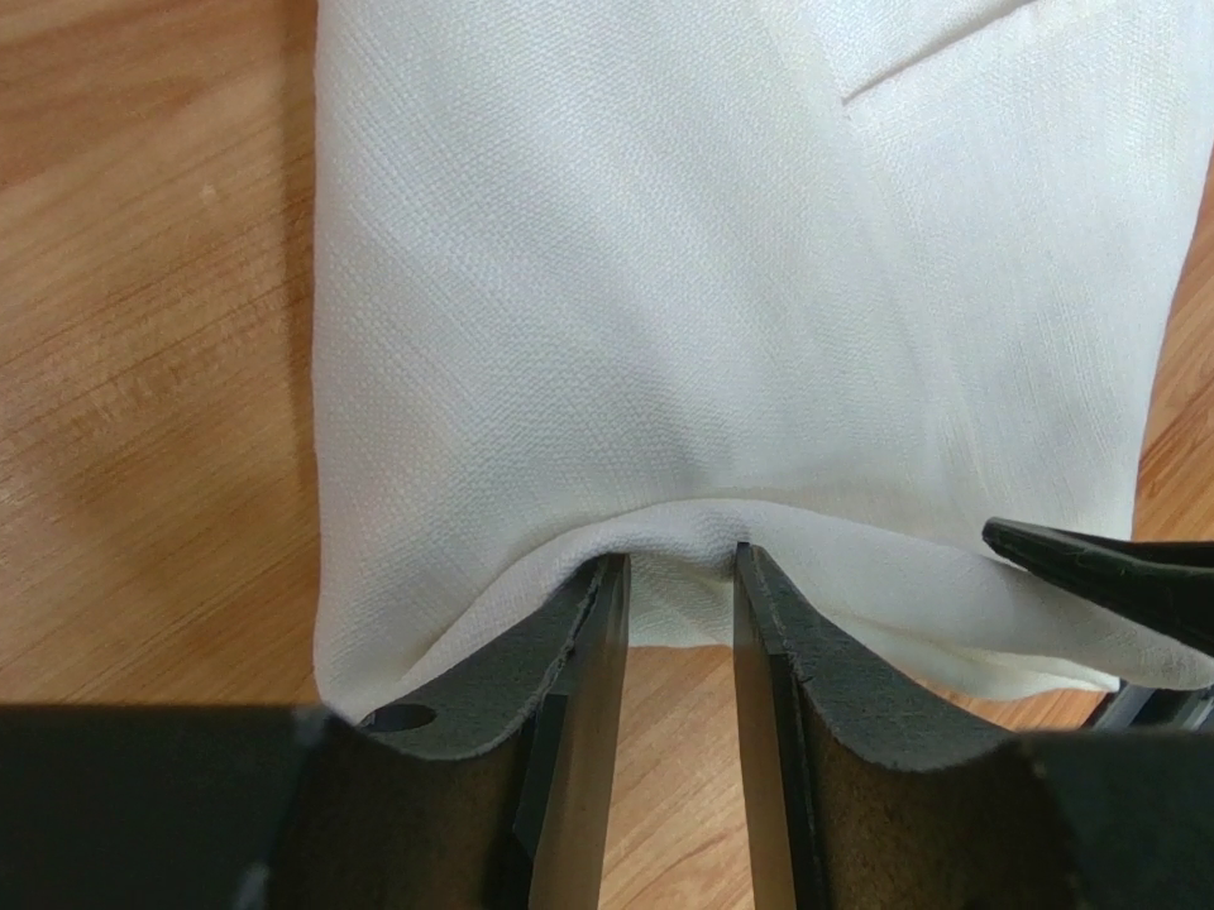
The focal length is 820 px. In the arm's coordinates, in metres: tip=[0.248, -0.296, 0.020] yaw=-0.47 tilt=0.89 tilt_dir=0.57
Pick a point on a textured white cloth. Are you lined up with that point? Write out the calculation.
Textured white cloth: at (753, 244)
Where the gripper would land if lowered vertically: (679, 567)
Error right in the picture ~ 0.022 m
Error up in the picture ~ 0.059 m
Picture right, in the arm's axes = (cos(yaw), sin(yaw)) = (cos(-0.47), sin(-0.47)) = (0.892, -0.453)
Picture up, in the arm's axes = (-sin(yaw), cos(yaw)) = (0.453, 0.892)
Move = error right * picture right + error up * picture up = 0.022 * (0.892, -0.453) + 0.059 * (0.453, 0.892) = (0.046, 0.043) m
Goal = tip + move = (0.248, -0.296) + (0.046, 0.043) = (0.294, -0.253) m
Length of the move = sqrt(0.046**2 + 0.043**2) = 0.063 m
Lined up (within 0.02 m)? 0.063 >= 0.02, so no
